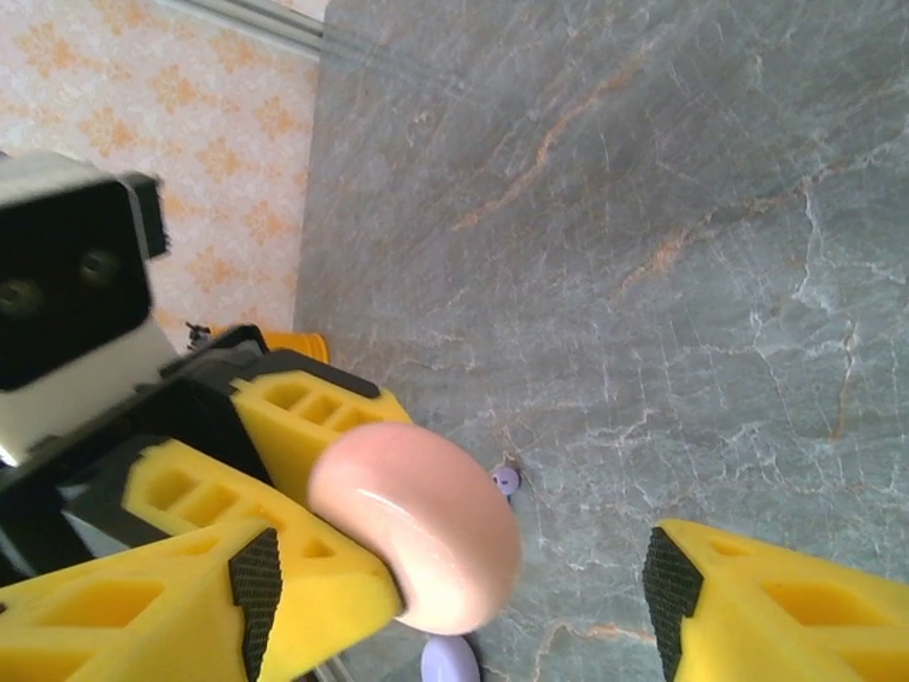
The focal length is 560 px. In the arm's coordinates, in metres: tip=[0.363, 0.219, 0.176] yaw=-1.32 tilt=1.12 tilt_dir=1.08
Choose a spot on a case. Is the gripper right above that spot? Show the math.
Case: pixel (419, 526)
Where the gripper would land: (873, 496)
Error right in the image ≈ -0.011 m
Error up in the image ≈ 0.002 m
Image right, in the arm's axes = (cos(yaw), sin(yaw)) = (cos(-1.32), sin(-1.32)) = (0.248, -0.969)
Image up, in the arm's axes = (-sin(yaw), cos(yaw)) = (0.969, 0.248)
Move = error right × image right + error up × image up = -0.011 × (0.248, -0.969) + 0.002 × (0.969, 0.248) = (-0.001, 0.011) m
Target = tip + move = (0.363, 0.219) + (-0.001, 0.011) = (0.362, 0.230) m
Length of the move = √((-0.001)² + 0.011²) = 0.011 m
Lined up (within 0.02 m)? 0.011 < 0.02, so yes
